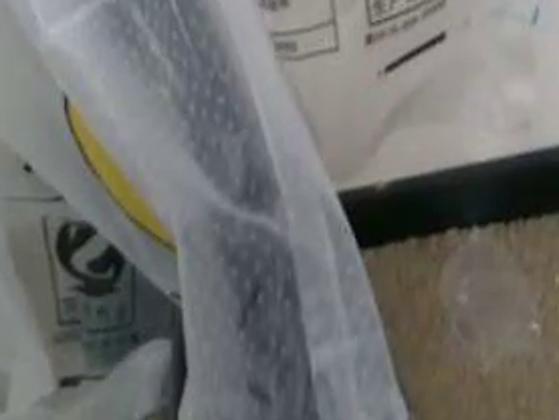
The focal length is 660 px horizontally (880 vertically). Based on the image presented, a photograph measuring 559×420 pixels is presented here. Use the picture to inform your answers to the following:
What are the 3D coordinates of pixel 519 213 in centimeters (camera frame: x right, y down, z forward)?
(19.0, 0.3, 55.9)

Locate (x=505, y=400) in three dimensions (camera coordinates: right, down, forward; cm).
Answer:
(16.1, 10.4, 49.1)

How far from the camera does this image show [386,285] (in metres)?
0.566

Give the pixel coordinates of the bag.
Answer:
[235, 273]

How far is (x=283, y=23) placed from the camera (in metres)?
0.414

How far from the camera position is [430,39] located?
412 mm

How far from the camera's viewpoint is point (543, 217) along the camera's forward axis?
55.7 cm

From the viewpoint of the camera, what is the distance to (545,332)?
510 millimetres

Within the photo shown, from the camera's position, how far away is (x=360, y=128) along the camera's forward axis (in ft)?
1.458

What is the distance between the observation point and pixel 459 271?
1.815ft

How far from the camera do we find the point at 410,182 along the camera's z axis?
21.80 inches
